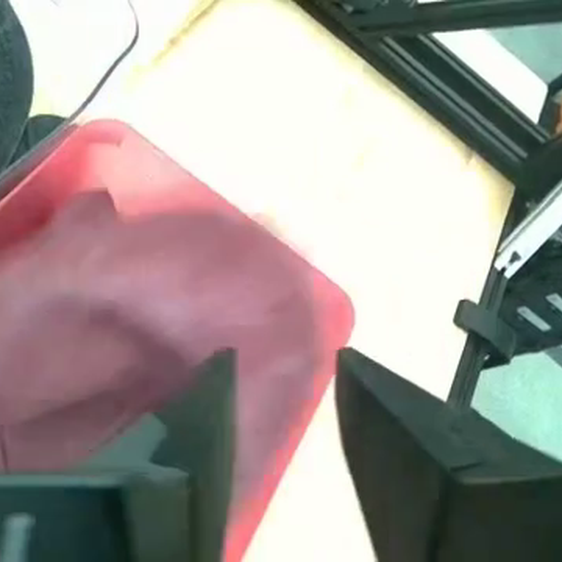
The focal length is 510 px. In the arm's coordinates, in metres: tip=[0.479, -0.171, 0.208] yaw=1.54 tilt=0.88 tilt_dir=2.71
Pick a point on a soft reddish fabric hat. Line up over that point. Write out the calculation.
Soft reddish fabric hat: at (52, 337)
Going straight down, the gripper lands at: (108, 462)
Offset right in the image ≈ -0.041 m
Offset up in the image ≈ 0.054 m
Image right, in the arm's axes = (cos(yaw), sin(yaw)) = (cos(1.54), sin(1.54)) = (0.031, 1.000)
Image up, in the arm's axes = (-sin(yaw), cos(yaw)) = (-1.000, 0.031)
Move = offset right × image right + offset up × image up = -0.041 × (0.031, 1.000) + 0.054 × (-1.000, 0.031) = (-0.055, -0.039) m
Target = tip + move = (0.479, -0.171) + (-0.055, -0.039) = (0.424, -0.210) m
Length of the move = √((-0.055)² + (-0.039)²) = 0.067 m
Already lined up (within 0.02 m)? 0.067 ≥ 0.02, so no
